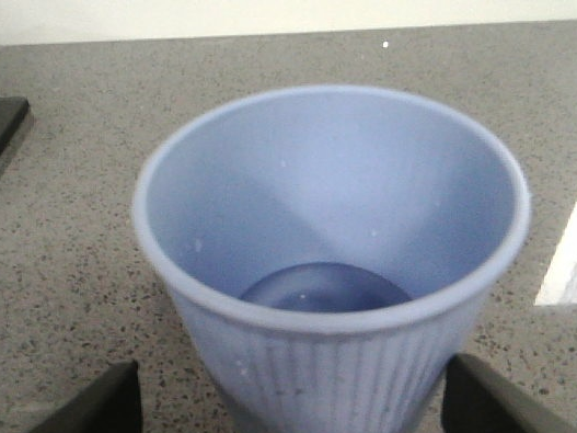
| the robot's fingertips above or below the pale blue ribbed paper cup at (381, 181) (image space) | below |
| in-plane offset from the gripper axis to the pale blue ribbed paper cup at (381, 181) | right: 0.9 in, then up: 1.5 in |
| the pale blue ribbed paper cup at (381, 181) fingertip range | 2.4 in |
